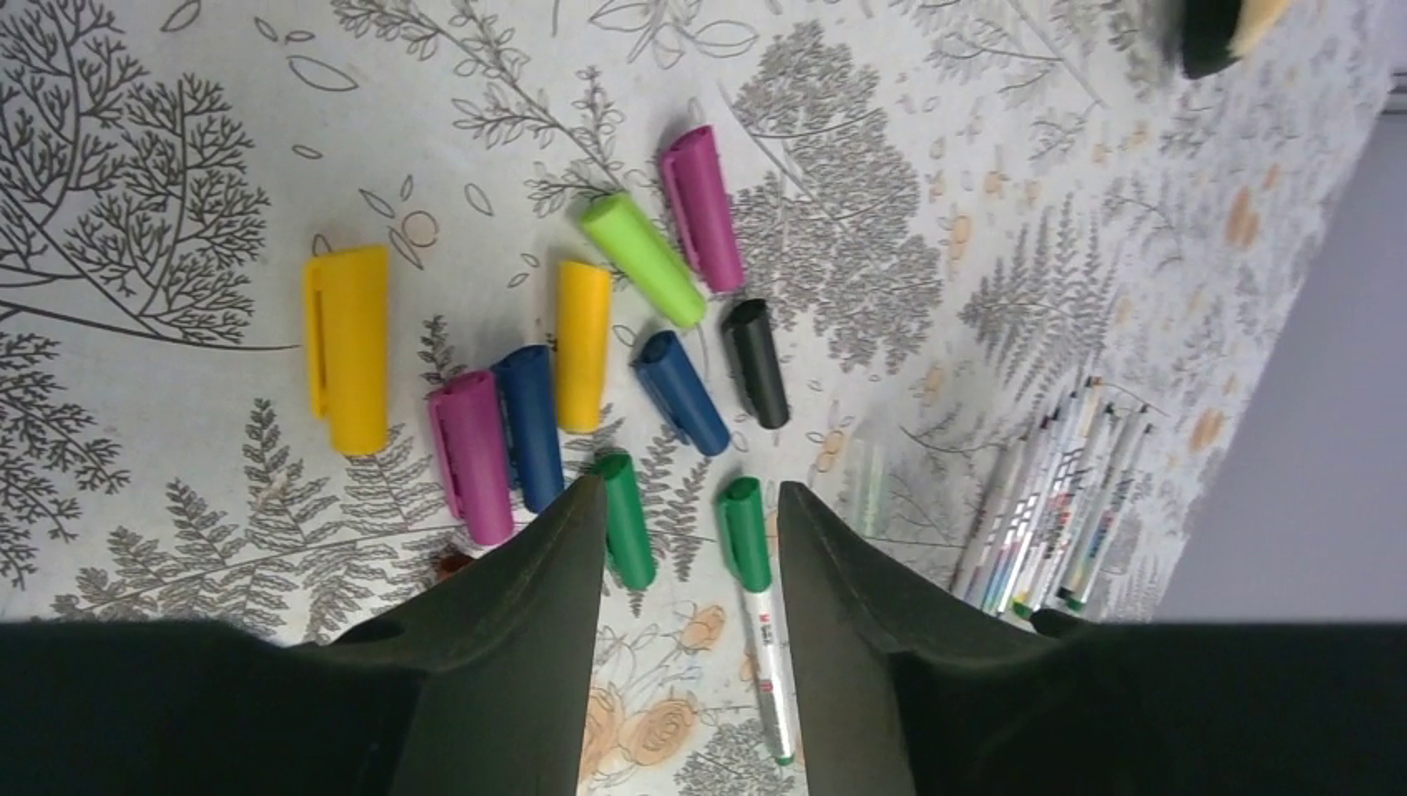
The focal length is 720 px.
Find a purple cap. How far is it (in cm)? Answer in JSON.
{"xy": [691, 173], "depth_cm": 17.4}
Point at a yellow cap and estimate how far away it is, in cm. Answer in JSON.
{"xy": [344, 274], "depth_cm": 13.2}
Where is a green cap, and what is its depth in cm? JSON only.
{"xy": [618, 228], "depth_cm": 16.5}
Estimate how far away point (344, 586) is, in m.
0.159
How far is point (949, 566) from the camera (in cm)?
35.2
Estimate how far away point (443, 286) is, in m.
0.154
